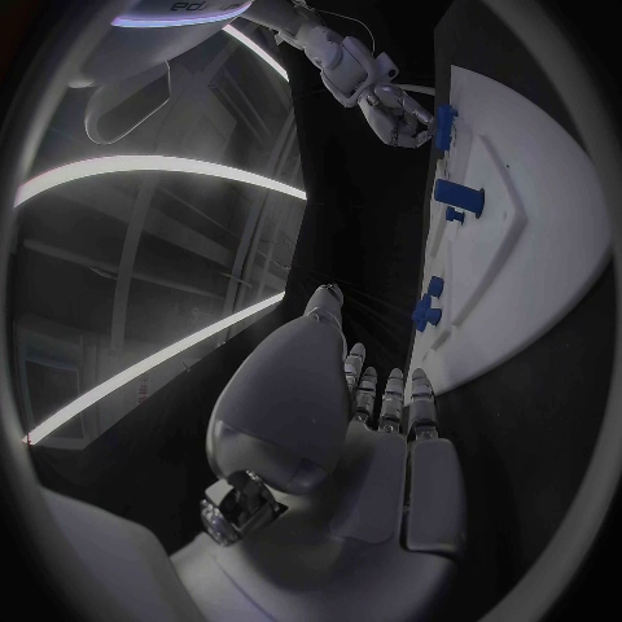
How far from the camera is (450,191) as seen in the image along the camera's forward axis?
87 mm

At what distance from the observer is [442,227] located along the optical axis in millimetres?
203
